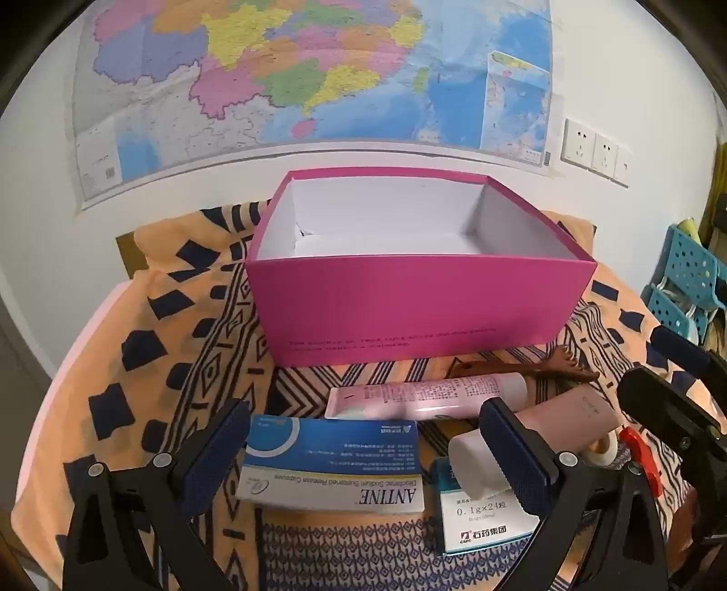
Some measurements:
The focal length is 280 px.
pixel (222, 428) camera distance: 8.3cm
pixel (280, 250) camera distance: 27.7cm
pixel (195, 312) camera distance: 28.4cm
pixel (352, 523) camera distance: 13.8cm
pixel (435, 265) camera distance: 17.3cm
pixel (404, 252) camera distance: 37.2cm
distance from camera to pixel (460, 146): 35.8cm
